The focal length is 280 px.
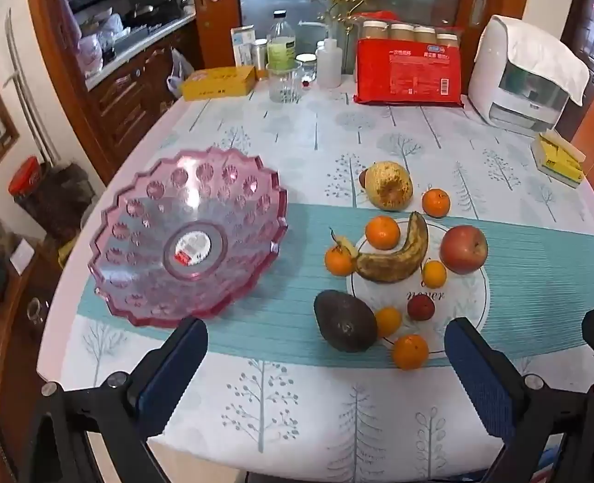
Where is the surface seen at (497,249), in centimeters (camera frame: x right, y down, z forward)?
(30.7, 1.4, 35.9)

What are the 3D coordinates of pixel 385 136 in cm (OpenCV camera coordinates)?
(17.3, -20.8, 51.6)

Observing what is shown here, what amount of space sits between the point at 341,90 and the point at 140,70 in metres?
1.362

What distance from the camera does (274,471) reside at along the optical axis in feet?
0.735

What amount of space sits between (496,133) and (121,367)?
0.875 metres

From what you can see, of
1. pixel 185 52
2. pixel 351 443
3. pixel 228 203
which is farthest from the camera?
pixel 185 52

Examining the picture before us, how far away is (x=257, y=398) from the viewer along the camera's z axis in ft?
0.892

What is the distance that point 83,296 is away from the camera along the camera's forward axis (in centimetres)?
34.5

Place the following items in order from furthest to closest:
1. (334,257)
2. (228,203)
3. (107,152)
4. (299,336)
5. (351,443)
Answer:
1. (107,152)
2. (228,203)
3. (334,257)
4. (299,336)
5. (351,443)

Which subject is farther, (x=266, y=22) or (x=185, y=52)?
(x=185, y=52)

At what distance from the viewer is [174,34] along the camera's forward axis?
1.442 m

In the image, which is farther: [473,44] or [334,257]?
[473,44]

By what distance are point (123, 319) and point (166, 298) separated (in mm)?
86

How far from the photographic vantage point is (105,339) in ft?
1.014

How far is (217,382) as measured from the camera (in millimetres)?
283

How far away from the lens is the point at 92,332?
1.030 ft

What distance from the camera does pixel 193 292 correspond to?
33.3 cm

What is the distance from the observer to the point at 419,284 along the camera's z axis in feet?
1.108

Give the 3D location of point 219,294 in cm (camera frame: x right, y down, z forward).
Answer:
(-8.5, 5.7, 29.8)

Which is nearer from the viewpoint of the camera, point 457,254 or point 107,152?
point 457,254

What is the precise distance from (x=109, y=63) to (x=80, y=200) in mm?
737

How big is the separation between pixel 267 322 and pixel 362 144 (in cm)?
36.5

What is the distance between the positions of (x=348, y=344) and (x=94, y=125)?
1368 millimetres
